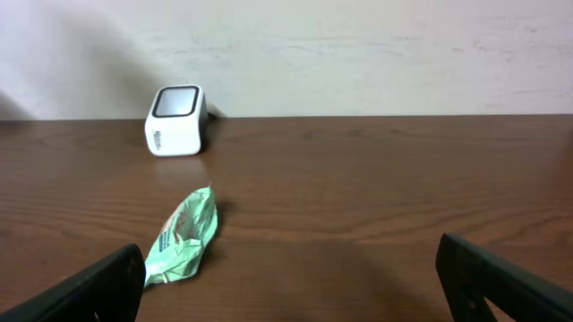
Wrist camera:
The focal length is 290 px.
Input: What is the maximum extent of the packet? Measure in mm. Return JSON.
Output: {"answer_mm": 103}
